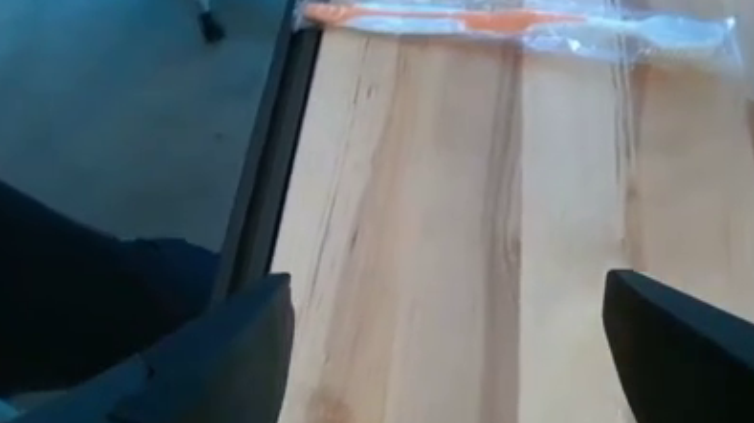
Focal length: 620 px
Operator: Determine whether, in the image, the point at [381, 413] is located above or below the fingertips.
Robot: below
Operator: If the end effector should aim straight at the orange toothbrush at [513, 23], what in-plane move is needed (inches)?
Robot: right by 1.5, then up by 1.1
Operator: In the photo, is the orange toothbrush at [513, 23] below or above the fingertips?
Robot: above
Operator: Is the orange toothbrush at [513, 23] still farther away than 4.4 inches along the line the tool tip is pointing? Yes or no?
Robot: yes
